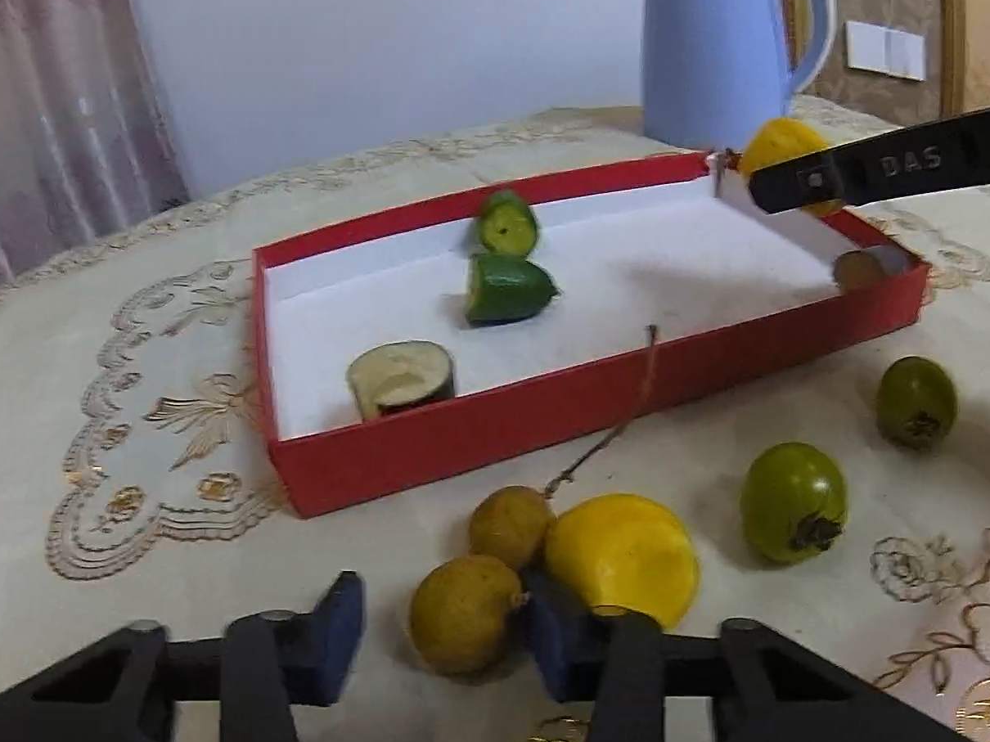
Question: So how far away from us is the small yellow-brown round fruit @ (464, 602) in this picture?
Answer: 14.0 centimetres

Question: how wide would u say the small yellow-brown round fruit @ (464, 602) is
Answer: 2.3 centimetres

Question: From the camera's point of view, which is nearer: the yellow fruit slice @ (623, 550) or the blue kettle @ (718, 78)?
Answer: the yellow fruit slice

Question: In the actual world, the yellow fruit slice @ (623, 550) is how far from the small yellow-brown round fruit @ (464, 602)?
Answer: 4.0 centimetres

